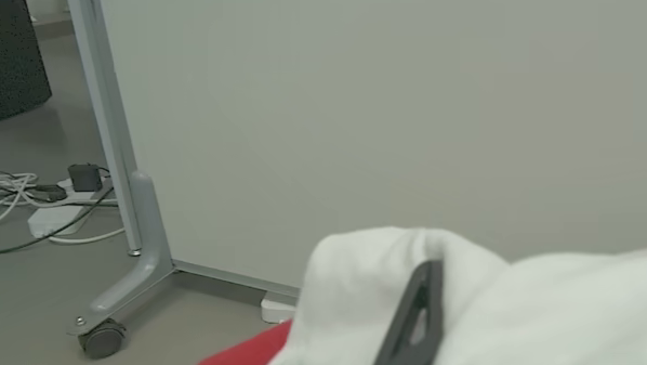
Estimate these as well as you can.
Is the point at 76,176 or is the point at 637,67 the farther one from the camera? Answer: Looks like the point at 76,176.
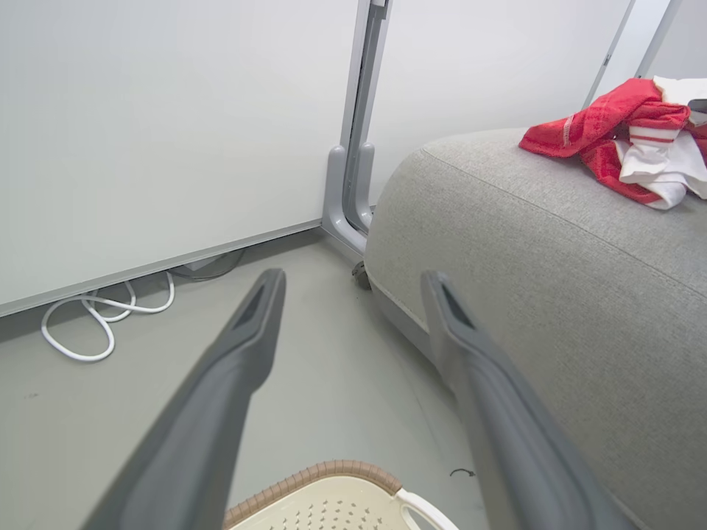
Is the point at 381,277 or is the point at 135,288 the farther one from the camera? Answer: Looks like the point at 135,288.
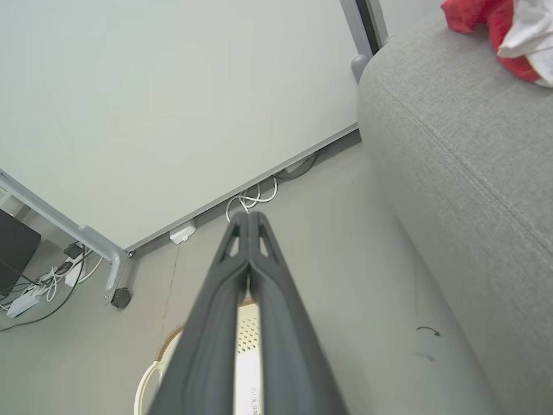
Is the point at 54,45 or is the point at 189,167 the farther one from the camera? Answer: Looks like the point at 189,167.
